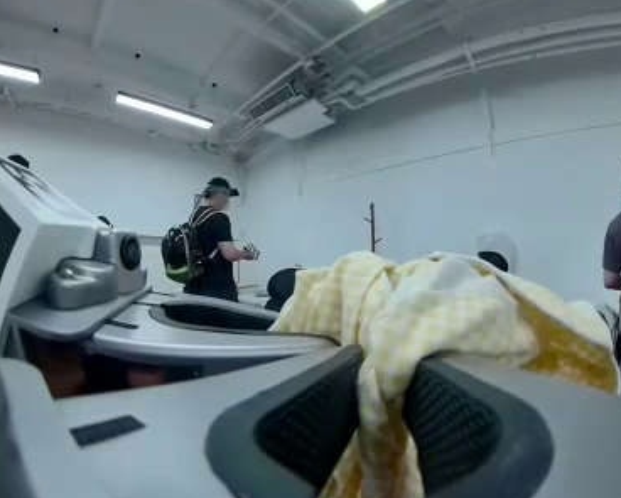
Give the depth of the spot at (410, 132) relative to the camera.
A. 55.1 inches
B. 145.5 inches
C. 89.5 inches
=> C
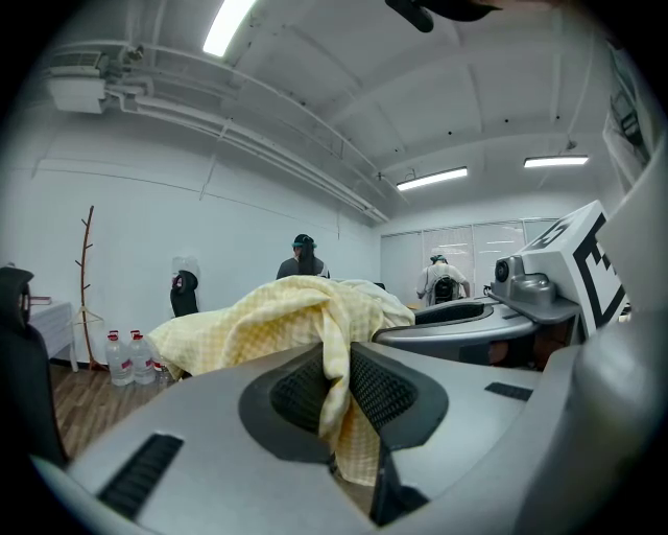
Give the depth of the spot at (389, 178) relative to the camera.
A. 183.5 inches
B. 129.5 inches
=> B
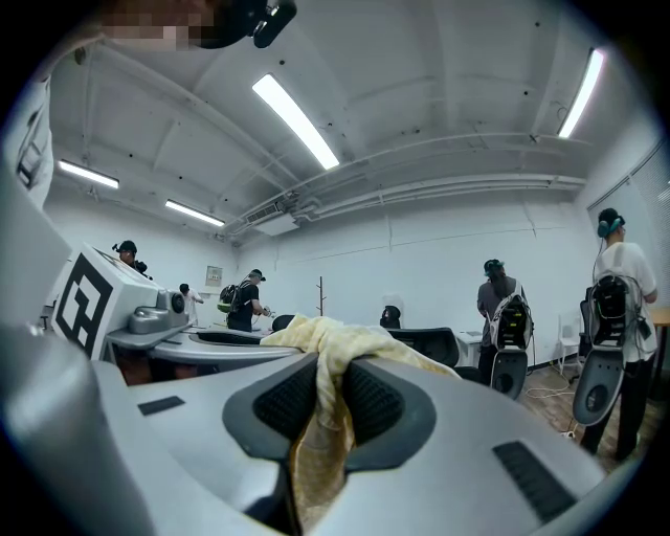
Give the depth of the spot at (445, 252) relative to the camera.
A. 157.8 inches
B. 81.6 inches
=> B
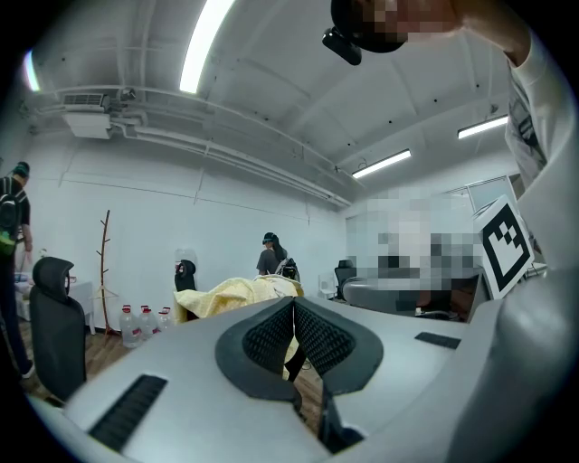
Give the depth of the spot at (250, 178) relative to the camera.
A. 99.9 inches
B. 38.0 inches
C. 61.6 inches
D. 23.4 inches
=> A
